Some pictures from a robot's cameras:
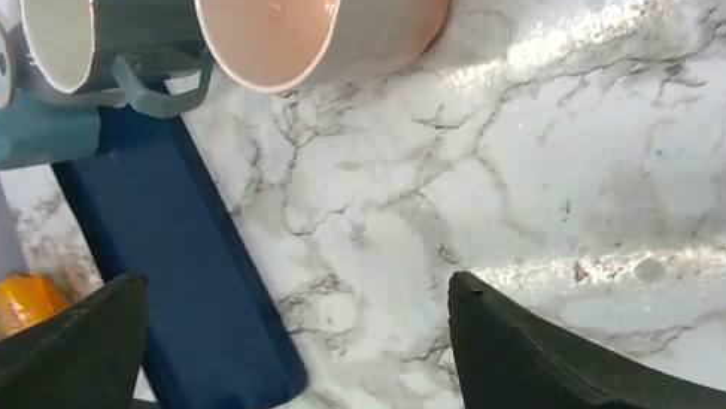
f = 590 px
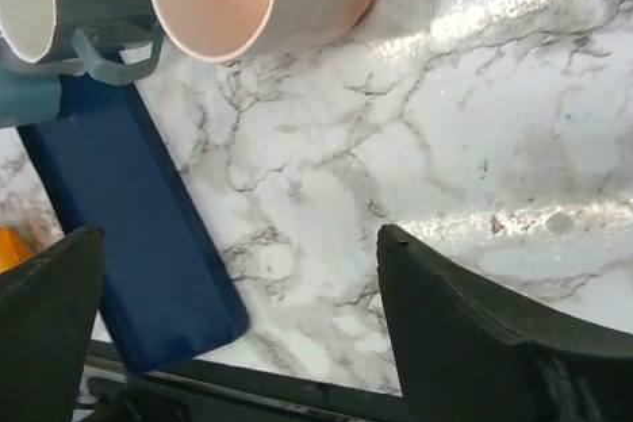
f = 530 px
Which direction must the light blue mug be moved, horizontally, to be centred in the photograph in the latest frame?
right
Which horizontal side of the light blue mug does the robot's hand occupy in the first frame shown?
right
